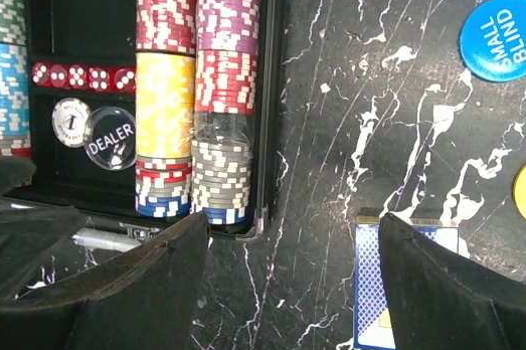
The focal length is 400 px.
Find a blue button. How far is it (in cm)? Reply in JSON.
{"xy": [506, 36], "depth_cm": 23.4}
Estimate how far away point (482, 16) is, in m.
0.236
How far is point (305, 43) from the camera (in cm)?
27.1
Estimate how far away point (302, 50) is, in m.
0.272
